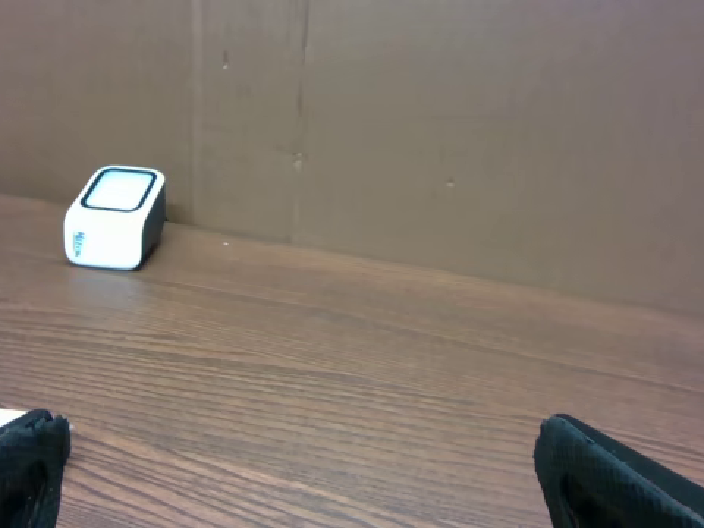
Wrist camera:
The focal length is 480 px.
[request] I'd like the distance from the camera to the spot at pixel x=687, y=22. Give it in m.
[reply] Roughly 0.501 meters from the viewpoint.
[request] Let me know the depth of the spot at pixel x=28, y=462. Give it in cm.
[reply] Approximately 7.5 centimeters.
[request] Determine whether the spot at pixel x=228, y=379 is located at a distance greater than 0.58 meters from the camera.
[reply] No.
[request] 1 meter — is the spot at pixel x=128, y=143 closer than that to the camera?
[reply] Yes.
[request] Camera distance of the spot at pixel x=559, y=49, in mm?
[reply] 525 millimeters or so.
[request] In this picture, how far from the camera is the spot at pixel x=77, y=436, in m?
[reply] Roughly 0.310 meters from the viewpoint.
